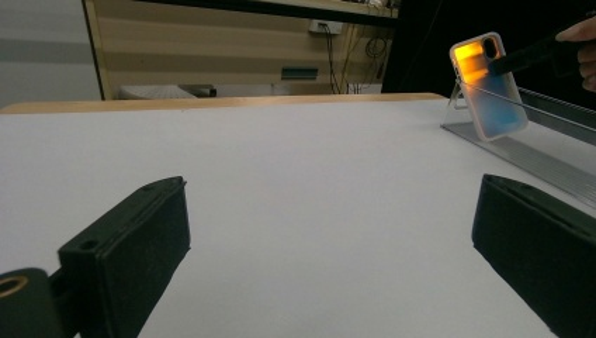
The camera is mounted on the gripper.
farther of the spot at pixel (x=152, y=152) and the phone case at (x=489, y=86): the phone case at (x=489, y=86)
